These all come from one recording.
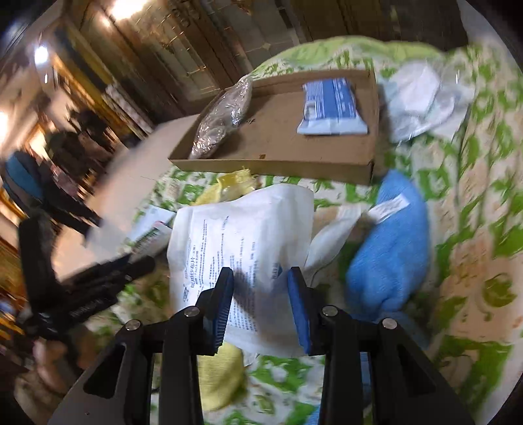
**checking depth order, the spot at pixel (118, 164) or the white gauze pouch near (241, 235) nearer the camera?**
The white gauze pouch near (241, 235) sits closer.

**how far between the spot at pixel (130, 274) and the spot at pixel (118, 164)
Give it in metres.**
2.868 m

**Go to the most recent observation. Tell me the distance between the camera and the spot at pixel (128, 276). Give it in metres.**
Around 0.160 m.

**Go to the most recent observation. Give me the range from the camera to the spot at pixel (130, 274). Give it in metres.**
The spot at pixel (130, 274) sits about 0.163 m away.

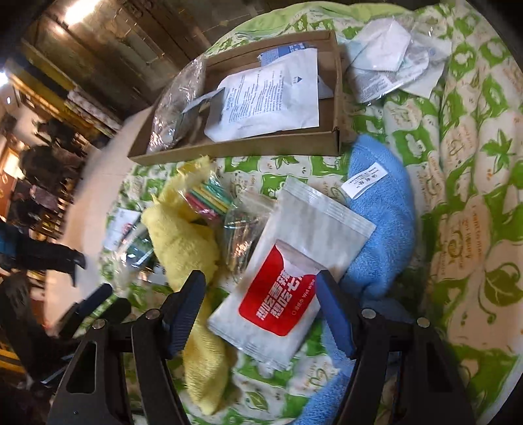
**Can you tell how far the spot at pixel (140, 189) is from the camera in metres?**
About 0.261 m.

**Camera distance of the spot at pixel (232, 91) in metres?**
I'd estimate 0.204 m.

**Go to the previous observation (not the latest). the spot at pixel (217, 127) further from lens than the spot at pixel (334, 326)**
yes

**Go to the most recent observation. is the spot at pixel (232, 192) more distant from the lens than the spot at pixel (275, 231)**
yes

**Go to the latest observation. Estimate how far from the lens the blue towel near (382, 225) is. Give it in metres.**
0.119 m from the camera.

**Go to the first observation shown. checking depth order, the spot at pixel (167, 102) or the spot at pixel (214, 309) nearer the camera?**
The spot at pixel (214, 309) is in front.

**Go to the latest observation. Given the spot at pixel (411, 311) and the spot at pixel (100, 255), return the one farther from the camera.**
The spot at pixel (100, 255), by depth.

